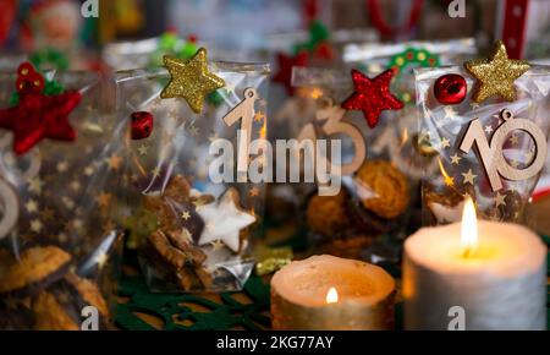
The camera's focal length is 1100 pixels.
For the log: distance between the white pillar candle at pixel (331, 295) and the clear plastic gift bag at pixel (187, 180)?
16.1 centimeters.
What's the range from the camera to the gingerbread cookie at pixel (383, 189)?
79.3 centimeters.
Which is closer: the candle flame at pixel (468, 228), the gold glitter star at pixel (191, 80)?
The candle flame.
Estimate the distance that separates the red glitter star at pixel (372, 96) and the gingerbread cookie at pixel (383, 189).
6.9 centimeters.
How far are the gold glitter star at pixel (191, 80) and the candle flame at pixel (468, 228) from each other?
21.7 centimeters.
Going by depth from the camera, is the clear plastic gift bag at pixel (187, 180) the nearer one relative to the white pillar candle at pixel (331, 295)? Answer yes or no.
No.
